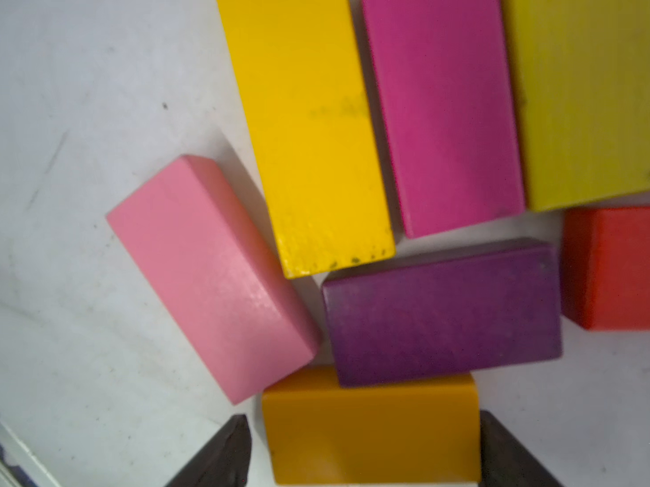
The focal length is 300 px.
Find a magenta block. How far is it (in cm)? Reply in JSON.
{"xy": [444, 115], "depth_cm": 6.8}
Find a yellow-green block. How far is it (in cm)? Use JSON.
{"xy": [591, 101], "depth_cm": 6.5}
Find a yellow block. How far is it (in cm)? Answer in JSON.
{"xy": [310, 137], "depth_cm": 7.2}
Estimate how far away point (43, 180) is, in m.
0.094
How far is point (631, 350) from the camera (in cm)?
8.9
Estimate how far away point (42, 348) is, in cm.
10.5
